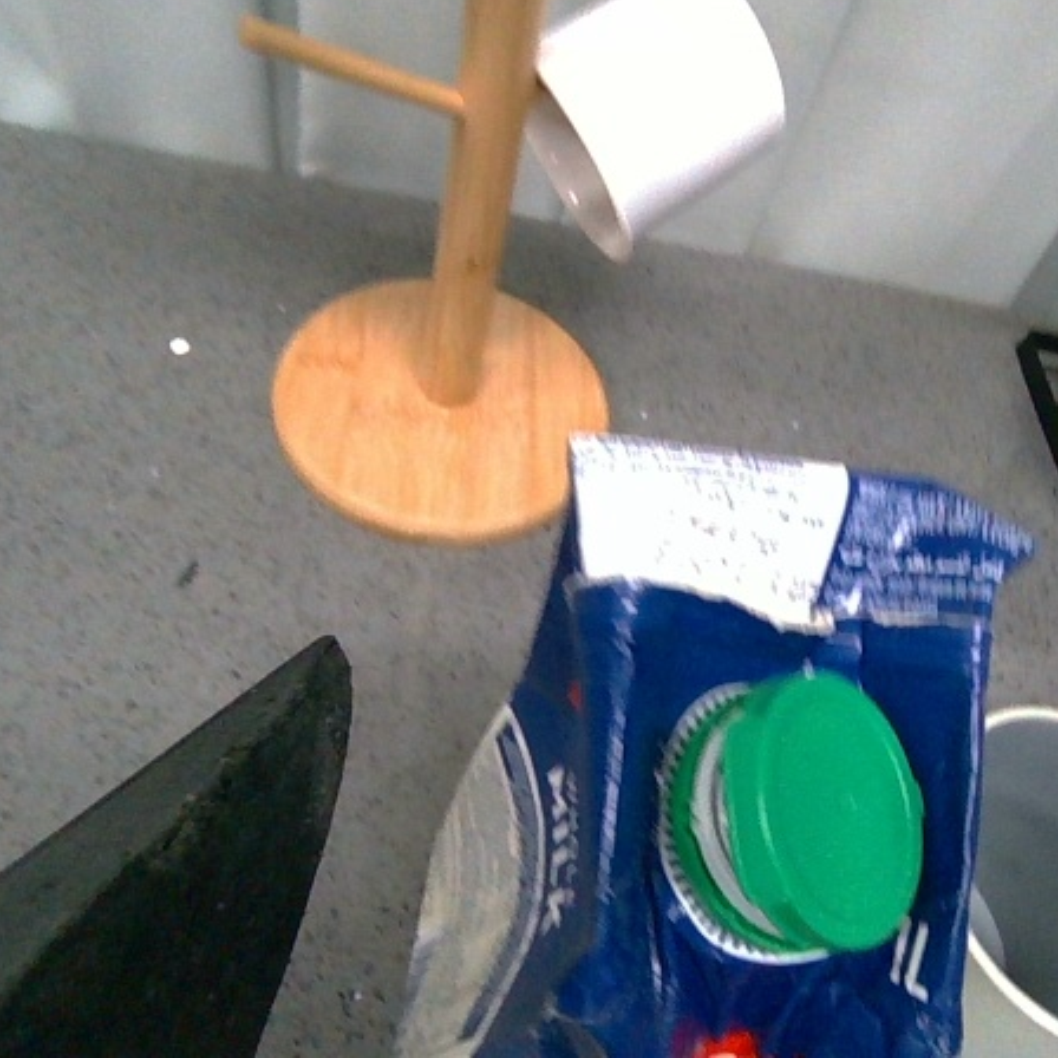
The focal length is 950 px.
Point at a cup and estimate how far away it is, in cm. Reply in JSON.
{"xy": [662, 95], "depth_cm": 27.5}
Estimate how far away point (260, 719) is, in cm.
8.3
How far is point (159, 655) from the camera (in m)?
0.290
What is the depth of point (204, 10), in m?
0.377
